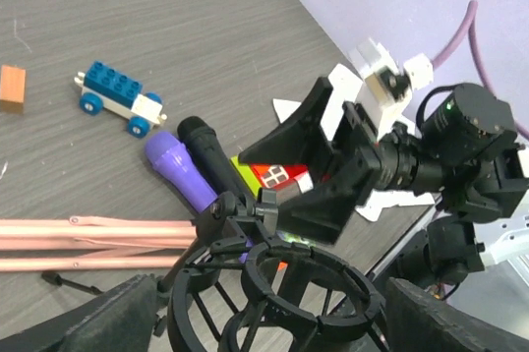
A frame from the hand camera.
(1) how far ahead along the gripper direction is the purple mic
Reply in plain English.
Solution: 32.9 cm along the approach axis.
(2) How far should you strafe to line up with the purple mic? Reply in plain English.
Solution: For the purple mic: 13.3 cm to the left.
